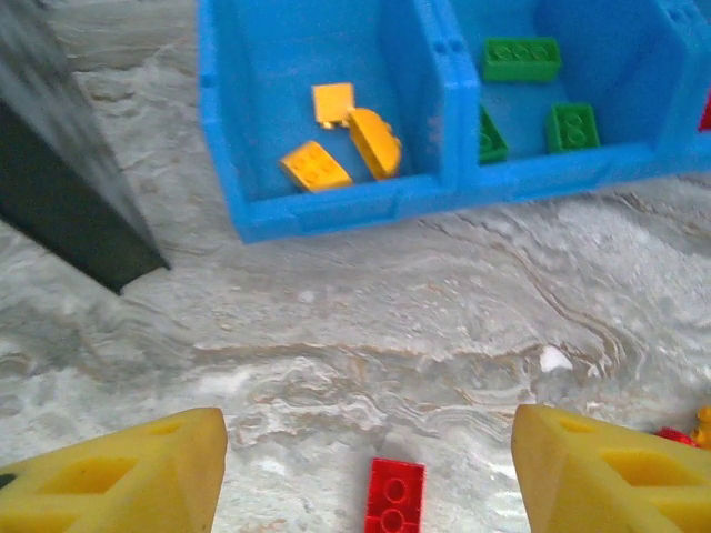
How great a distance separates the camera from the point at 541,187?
1.029 feet

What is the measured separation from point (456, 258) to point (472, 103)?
0.382ft

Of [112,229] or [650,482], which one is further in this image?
[112,229]

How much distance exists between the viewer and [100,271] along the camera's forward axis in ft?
0.969

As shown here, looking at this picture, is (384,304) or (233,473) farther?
(384,304)

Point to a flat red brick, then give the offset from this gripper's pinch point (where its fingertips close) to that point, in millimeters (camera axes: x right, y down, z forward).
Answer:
(394, 495), offset (18, 97, 158)

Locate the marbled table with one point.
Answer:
[334, 334]

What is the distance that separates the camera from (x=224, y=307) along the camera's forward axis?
31.9 cm

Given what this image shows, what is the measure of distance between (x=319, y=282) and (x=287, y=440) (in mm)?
111

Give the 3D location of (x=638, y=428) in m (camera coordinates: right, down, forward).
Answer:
(0.182, 0.106, 0.283)

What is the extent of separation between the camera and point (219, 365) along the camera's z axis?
0.992 ft

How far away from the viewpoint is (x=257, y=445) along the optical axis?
28.2 cm

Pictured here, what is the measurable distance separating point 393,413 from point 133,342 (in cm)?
19.0

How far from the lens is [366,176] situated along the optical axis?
357mm

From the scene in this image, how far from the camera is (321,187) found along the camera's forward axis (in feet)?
1.086

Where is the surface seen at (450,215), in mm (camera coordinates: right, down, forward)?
(71, -41, 346)

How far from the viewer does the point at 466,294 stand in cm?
32.0

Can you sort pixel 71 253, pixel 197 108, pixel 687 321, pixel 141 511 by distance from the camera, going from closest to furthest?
pixel 141 511, pixel 71 253, pixel 687 321, pixel 197 108

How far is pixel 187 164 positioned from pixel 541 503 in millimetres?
366
